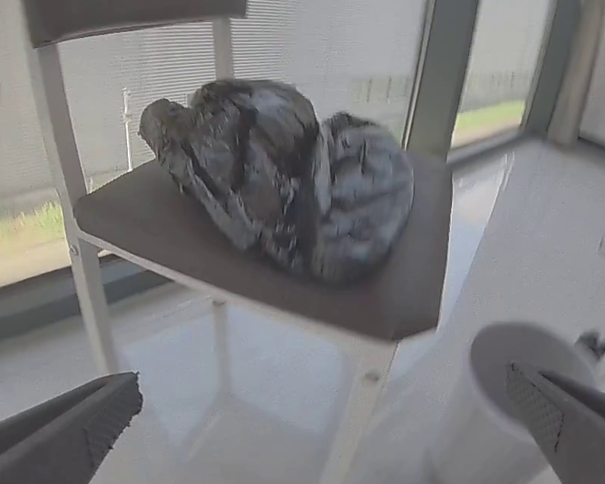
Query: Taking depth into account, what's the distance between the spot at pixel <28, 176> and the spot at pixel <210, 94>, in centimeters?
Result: 53.7 centimeters
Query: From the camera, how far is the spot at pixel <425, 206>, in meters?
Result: Around 0.418 meters.
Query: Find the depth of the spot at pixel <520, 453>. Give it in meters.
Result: 0.450 meters from the camera.
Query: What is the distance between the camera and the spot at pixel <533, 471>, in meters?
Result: I'd say 0.492 meters.
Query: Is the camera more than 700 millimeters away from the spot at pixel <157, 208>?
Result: no
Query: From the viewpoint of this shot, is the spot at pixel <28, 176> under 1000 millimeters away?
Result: yes
